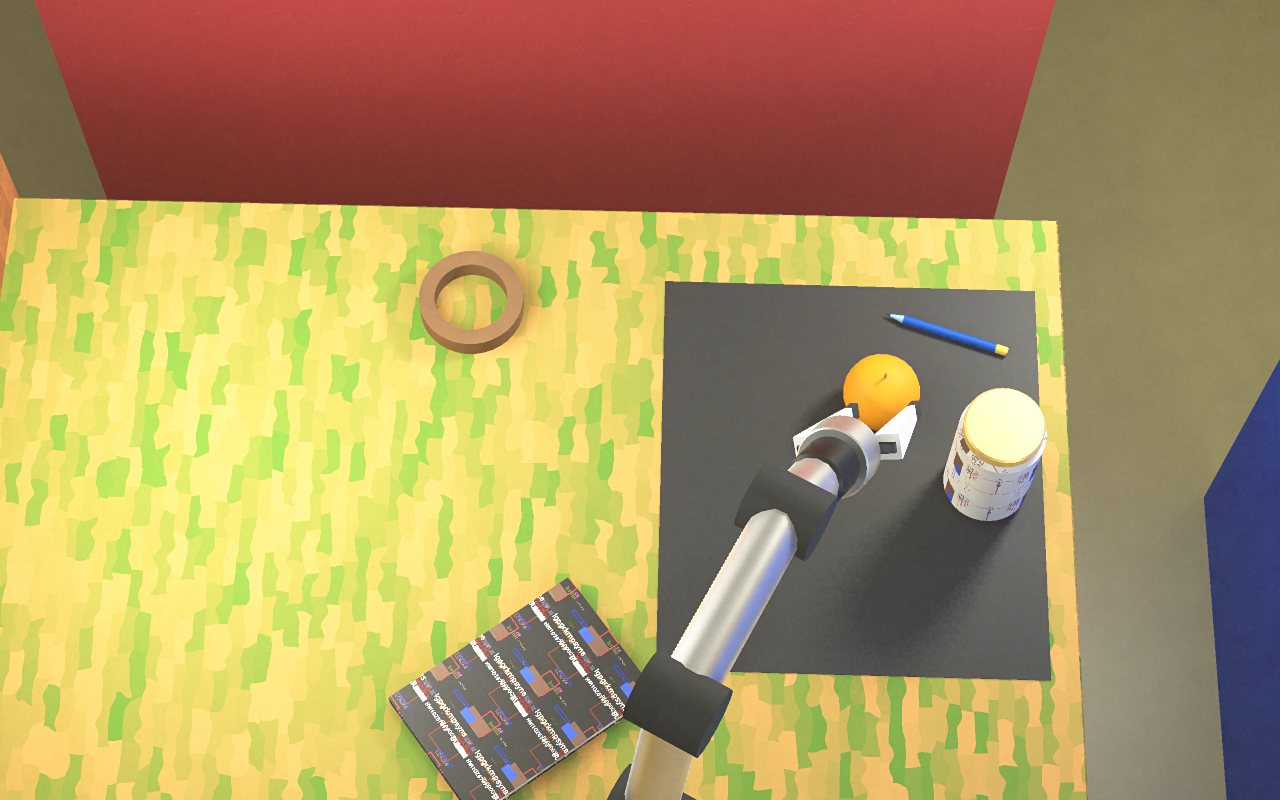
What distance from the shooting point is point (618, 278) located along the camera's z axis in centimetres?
273.1

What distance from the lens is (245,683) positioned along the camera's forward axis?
2.542 metres

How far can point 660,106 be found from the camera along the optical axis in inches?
122.17

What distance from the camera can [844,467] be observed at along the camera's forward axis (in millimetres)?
2330

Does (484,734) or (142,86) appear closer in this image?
(484,734)

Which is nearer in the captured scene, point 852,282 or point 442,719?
point 442,719

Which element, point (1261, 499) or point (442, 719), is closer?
point (442, 719)

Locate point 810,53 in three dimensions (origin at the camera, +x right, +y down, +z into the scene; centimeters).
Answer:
(19.7, -40.0, 298.9)

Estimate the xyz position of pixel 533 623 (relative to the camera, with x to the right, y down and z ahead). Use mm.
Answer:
(-105, 221, 2555)

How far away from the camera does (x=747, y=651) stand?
2.560 metres

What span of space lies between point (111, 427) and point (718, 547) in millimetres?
634

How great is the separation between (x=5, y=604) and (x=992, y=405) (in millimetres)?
995

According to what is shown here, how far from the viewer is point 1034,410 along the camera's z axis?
2508 mm

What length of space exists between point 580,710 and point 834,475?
15.26 inches

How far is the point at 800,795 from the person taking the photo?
2.501m

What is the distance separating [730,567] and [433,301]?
61.9 centimetres

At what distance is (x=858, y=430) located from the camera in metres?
2.373
